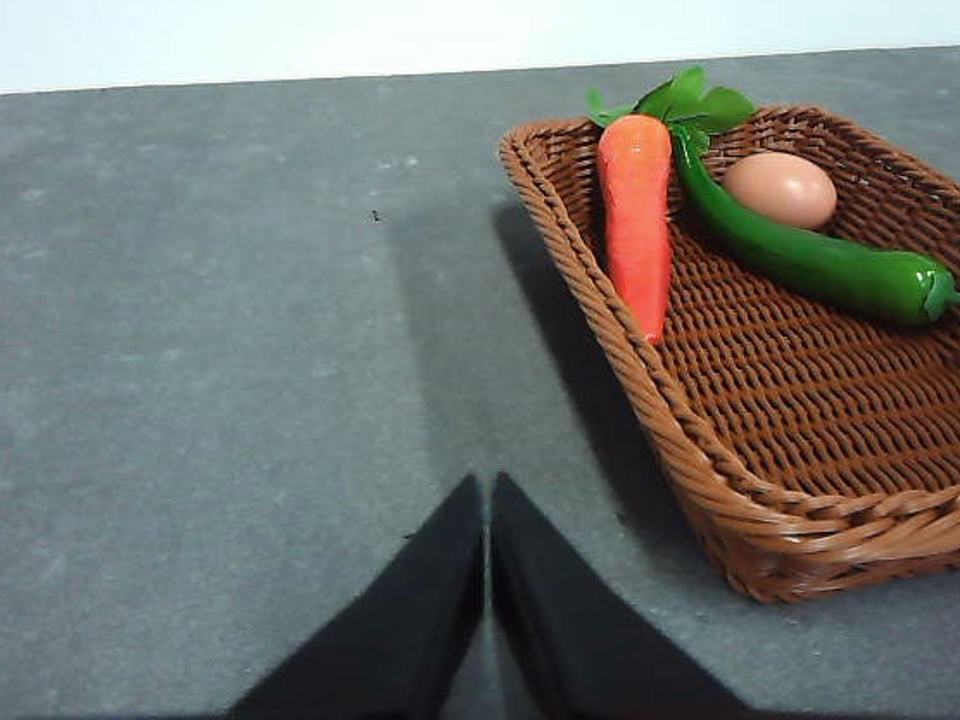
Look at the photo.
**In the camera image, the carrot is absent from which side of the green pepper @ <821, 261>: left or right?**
right

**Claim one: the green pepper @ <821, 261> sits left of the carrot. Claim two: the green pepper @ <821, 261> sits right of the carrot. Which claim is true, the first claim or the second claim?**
the second claim

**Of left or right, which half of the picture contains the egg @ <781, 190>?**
right

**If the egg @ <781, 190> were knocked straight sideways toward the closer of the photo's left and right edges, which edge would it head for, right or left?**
right

